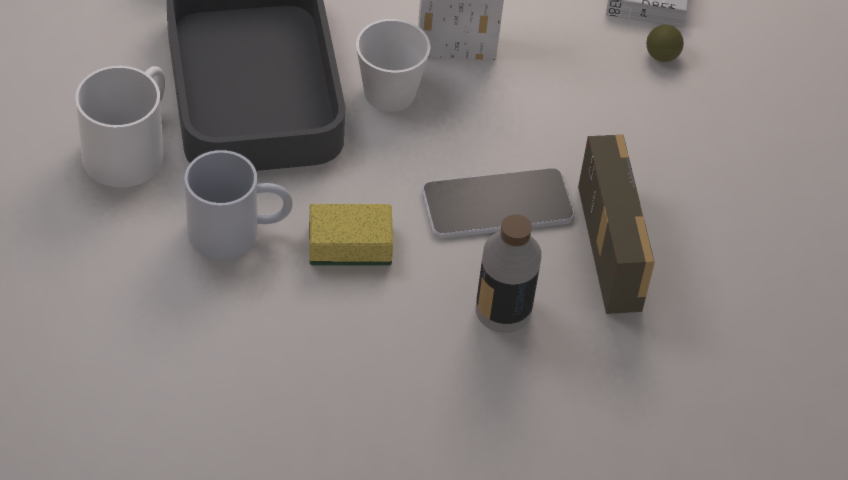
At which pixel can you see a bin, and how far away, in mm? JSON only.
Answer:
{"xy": [257, 80], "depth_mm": 2215}

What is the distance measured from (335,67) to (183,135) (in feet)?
0.604

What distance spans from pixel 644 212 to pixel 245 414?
499 millimetres

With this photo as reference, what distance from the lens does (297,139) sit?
6.915ft

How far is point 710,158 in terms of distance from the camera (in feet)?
7.180

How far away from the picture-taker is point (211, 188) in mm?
2075

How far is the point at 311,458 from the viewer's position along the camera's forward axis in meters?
1.912

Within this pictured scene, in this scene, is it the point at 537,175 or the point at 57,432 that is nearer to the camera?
the point at 57,432

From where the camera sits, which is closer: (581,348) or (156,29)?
(581,348)

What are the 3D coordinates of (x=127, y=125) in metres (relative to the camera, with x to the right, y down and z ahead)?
(-0.305, -0.118, 2.037)

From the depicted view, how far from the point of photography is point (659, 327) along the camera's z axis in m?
2.038

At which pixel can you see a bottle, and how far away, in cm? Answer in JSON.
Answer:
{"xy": [508, 276], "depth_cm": 194.8}

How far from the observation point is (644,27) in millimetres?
2310

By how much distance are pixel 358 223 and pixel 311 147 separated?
120mm

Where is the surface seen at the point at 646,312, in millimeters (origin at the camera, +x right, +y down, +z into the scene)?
(231, 75, 2049)

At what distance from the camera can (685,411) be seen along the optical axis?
1.974 m

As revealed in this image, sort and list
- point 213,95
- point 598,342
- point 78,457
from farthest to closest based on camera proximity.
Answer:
point 213,95 → point 598,342 → point 78,457

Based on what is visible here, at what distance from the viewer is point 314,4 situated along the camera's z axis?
2.258 metres

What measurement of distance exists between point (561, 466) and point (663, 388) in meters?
0.144
